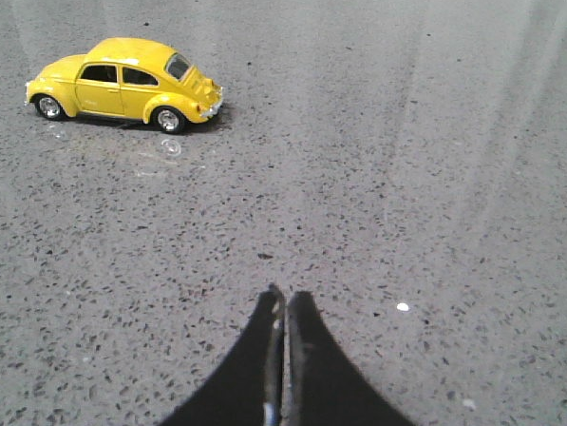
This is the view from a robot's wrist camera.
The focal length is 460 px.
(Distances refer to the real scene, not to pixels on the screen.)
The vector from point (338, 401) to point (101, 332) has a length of 0.113 metres.
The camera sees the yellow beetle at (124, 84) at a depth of 0.251 metres.
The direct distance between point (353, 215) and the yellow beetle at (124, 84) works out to 0.143 metres.
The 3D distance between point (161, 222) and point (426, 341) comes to 0.118 metres.
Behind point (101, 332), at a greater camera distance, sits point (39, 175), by 0.068 metres.
